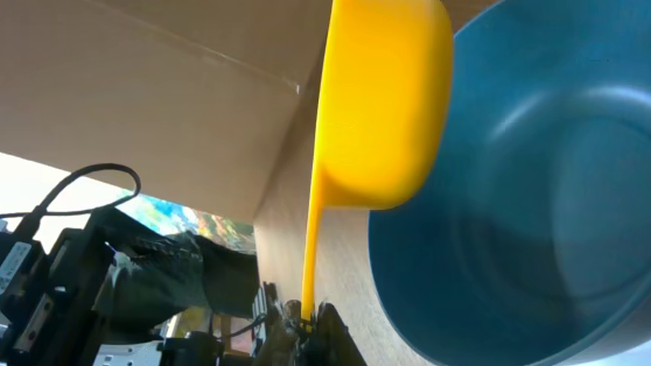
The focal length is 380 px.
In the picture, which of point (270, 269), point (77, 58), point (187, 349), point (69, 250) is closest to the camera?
point (69, 250)

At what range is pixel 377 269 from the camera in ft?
0.721

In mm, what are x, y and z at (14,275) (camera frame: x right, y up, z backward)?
(-177, -53, -209)

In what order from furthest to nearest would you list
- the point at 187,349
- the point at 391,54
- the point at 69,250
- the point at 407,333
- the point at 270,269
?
the point at 270,269 → the point at 187,349 → the point at 69,250 → the point at 407,333 → the point at 391,54

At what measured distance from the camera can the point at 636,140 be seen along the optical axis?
0.170m

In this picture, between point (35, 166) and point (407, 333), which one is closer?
point (407, 333)

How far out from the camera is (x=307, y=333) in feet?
0.252

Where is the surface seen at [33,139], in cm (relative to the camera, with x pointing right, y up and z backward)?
(-69.9, 10.5, -87.9)

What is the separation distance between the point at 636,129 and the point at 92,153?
1035 millimetres

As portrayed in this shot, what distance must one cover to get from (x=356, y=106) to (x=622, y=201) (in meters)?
0.151

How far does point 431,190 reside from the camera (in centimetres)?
25.0

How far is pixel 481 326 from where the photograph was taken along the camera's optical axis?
0.631ft

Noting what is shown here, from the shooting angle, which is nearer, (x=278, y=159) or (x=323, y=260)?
(x=323, y=260)

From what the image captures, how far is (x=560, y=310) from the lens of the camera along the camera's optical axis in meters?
0.179

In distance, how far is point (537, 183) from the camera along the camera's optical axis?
21.4 centimetres

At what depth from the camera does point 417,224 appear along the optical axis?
0.799 ft

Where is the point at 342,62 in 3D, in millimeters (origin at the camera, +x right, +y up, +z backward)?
(4, 29, -92)

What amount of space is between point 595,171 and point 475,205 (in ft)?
0.232

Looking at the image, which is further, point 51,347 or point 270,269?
point 270,269

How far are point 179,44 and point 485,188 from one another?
2.706ft

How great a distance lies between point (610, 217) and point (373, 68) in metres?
0.151

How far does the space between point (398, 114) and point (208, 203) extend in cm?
99.2

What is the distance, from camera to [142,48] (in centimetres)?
84.8
